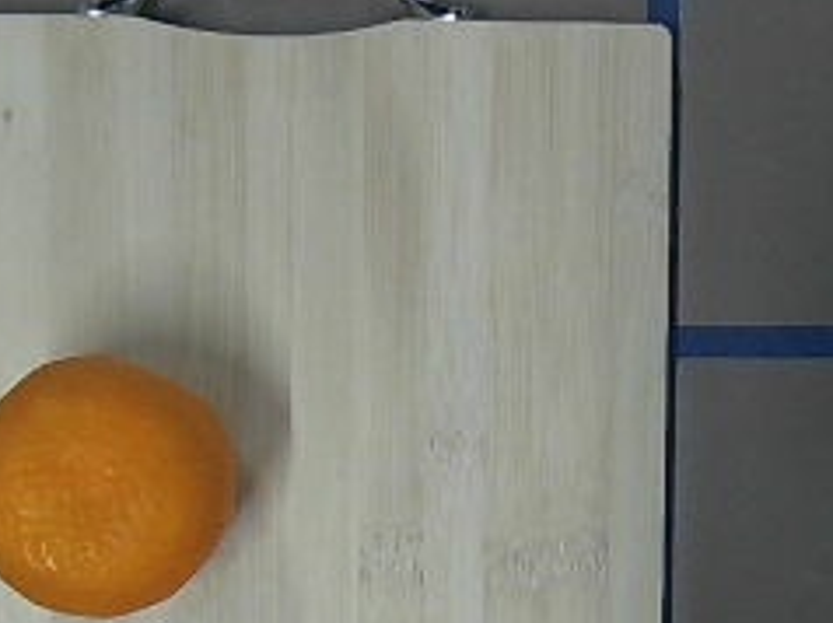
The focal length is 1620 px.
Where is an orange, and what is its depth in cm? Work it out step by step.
Position in the image: (99, 481)
Edge pixels: (105, 355), (105, 617)
Apparent size = 617 − 355 = 262 px
Real size ≈ 7.2 cm
Depth = focal length × real size ÷ apparent size = 1620 × 7.2 ÷ 262 = 44.5 cm
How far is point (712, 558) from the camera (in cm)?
51.2
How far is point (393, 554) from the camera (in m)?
0.498
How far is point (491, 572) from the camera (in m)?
0.499
